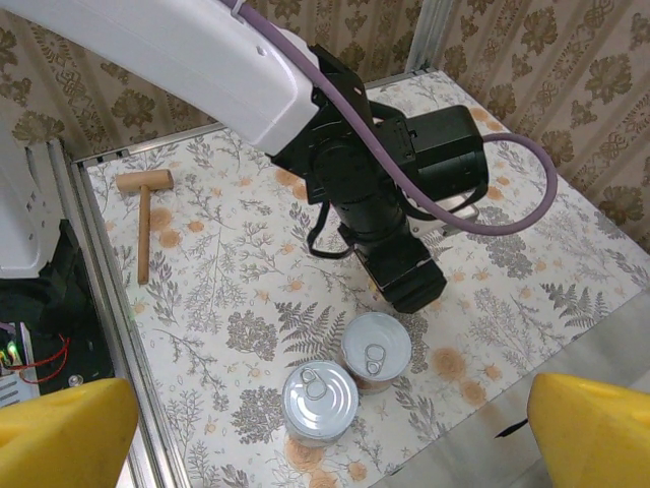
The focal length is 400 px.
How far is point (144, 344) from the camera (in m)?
0.459
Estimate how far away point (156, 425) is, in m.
0.412
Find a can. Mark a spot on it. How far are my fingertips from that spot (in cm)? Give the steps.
Where the fingertips would meet: at (332, 394), depth: about 9.3 cm
Can: at (319, 391), depth: about 38.7 cm
Forward = object depth - fingertip depth = 38.7 - 9.3 = 29.4 cm
Right of the fingertips: about -1.0 cm
Down from the fingertips: about 10.9 cm
Straight-line distance = sqrt(forward^2 + right^2 + down^2) = sqrt(29.4^2 + (-1.0)^2 + 10.9^2) = 31.4 cm
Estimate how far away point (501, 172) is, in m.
0.676
